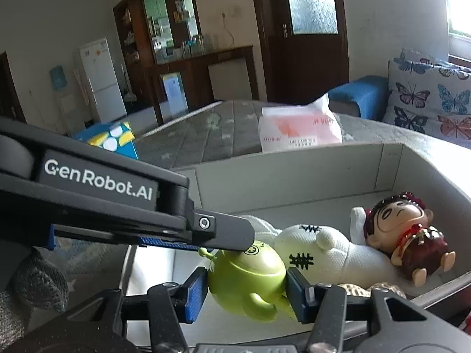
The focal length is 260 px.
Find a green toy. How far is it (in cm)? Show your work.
Location: (246, 279)
Edges: (210, 292), (285, 276)
Size in pixels = √((285 − 210)² + (292 − 276)²) = 77 px
Actual size ≈ 3.9 cm
Depth = focal length × actual size / size in pixels = 260 × 3.9 / 77 = 13.2 cm
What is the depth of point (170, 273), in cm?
22.6
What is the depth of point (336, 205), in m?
0.28
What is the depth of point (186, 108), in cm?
335.7
